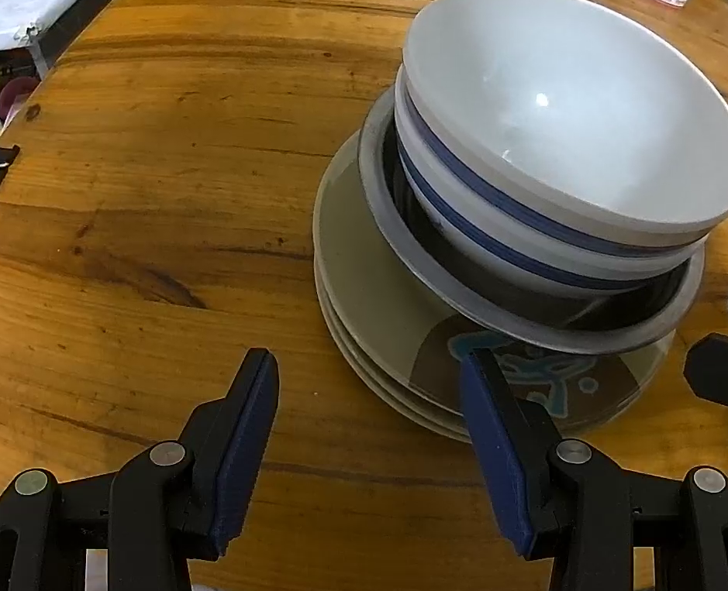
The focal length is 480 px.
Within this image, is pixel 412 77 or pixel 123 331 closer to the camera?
pixel 412 77

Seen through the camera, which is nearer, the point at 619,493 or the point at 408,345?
the point at 619,493

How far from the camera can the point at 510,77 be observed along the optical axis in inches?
6.18

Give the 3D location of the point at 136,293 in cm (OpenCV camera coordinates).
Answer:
(-9.4, 0.1, 18.2)

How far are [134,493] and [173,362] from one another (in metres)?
0.109

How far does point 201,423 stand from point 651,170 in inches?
6.18

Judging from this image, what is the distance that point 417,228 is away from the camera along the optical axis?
0.433 ft

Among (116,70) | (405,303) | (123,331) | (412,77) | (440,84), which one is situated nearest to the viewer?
(412,77)

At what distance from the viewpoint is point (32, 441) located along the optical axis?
148 millimetres

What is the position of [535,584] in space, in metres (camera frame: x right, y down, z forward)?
(0.060, 0.106, 0.141)

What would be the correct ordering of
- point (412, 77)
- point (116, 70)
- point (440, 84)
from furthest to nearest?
point (116, 70) > point (440, 84) > point (412, 77)

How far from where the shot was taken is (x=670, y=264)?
10.8 centimetres

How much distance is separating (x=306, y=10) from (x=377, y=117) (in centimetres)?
21.0

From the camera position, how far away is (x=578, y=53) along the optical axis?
0.147 meters

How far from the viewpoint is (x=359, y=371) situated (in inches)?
6.26

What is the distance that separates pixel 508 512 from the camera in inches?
3.01

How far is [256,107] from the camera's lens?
238 mm

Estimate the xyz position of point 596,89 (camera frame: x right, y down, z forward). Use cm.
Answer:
(8.7, -7.5, 15.0)

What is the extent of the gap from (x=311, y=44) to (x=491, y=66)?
160 millimetres

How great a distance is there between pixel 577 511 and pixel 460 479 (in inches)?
3.86

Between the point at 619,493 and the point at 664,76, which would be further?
the point at 664,76

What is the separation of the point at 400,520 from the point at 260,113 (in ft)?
0.672

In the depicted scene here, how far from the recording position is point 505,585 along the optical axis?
0.464 feet
